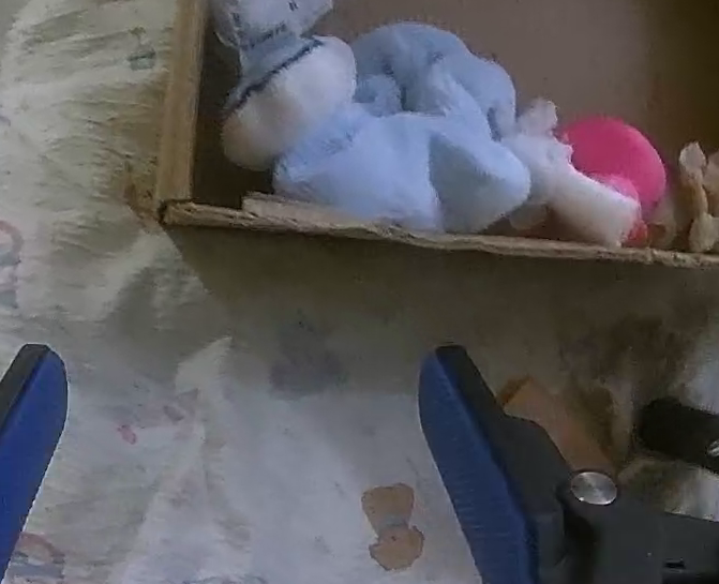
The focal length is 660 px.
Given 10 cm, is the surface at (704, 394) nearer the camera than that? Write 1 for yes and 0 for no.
0
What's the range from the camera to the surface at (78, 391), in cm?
around 17.6 cm
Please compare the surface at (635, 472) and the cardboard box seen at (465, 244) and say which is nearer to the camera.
the cardboard box seen at (465, 244)
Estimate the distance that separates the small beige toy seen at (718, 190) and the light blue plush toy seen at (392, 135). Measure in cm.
around 17.8 cm
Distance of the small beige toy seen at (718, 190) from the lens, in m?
around 0.266 m
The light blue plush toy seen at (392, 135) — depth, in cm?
around 17.8 cm
